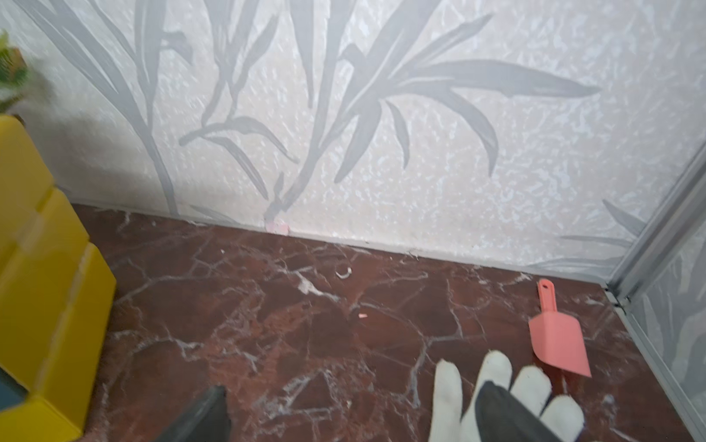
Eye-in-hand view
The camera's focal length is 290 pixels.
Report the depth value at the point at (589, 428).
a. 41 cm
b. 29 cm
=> b.
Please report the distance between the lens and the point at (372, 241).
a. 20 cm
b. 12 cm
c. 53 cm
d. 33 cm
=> c.
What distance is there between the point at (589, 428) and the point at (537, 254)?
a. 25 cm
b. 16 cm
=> a.
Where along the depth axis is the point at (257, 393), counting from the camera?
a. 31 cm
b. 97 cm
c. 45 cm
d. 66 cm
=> a.
